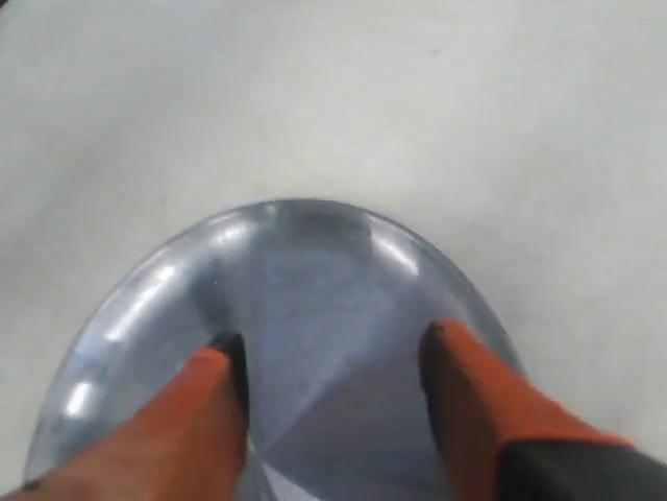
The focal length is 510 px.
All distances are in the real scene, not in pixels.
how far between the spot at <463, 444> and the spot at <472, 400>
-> 1.2 centimetres.
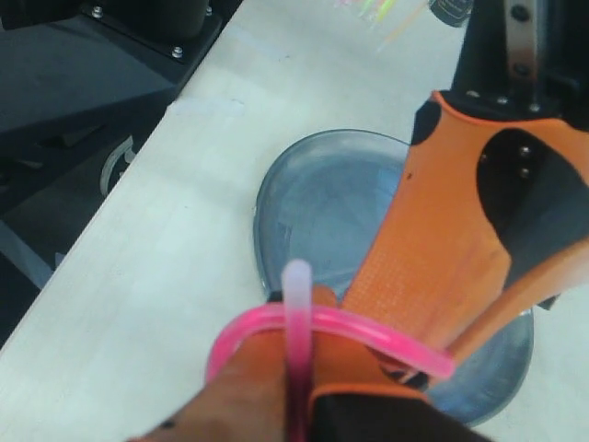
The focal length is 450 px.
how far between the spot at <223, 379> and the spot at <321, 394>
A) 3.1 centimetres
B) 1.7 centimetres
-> B
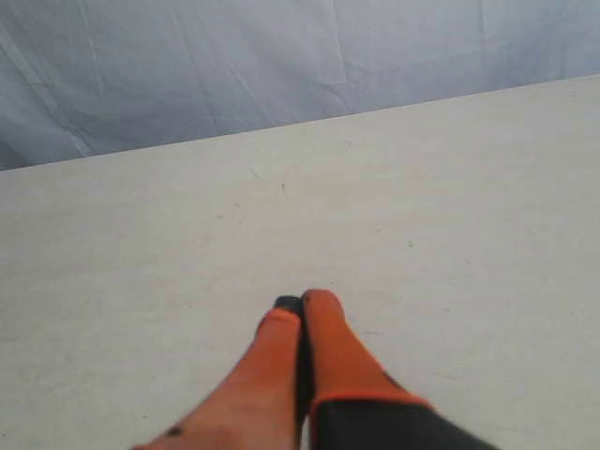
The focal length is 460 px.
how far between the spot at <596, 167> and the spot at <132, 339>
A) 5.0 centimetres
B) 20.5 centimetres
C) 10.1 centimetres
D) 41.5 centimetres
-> D
